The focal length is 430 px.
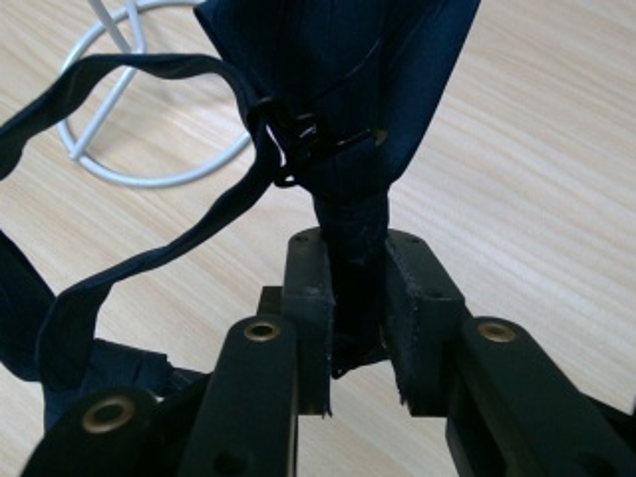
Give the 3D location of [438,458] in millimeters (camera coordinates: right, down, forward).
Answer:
(56, 103, 201)

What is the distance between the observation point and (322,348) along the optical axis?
7.8 centimetres

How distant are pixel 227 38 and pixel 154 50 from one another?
24.0 cm

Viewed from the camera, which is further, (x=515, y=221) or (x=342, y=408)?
(x=515, y=221)

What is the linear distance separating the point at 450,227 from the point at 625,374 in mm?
108

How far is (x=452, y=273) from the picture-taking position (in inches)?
8.88

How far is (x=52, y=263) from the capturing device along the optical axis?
0.24 meters

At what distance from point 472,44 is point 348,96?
0.23 meters

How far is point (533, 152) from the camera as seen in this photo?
243 mm

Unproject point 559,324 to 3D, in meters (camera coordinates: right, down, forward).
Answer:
(0.121, 0.043, 0.216)

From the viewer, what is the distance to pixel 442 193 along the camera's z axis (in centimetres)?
23.9

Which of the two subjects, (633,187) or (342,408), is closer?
(342,408)

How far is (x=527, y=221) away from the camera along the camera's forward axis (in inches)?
9.12

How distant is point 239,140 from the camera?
250 mm

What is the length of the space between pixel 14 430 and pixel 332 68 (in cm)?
24.2

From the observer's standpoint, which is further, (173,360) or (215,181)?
(215,181)

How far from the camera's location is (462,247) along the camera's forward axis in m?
0.23
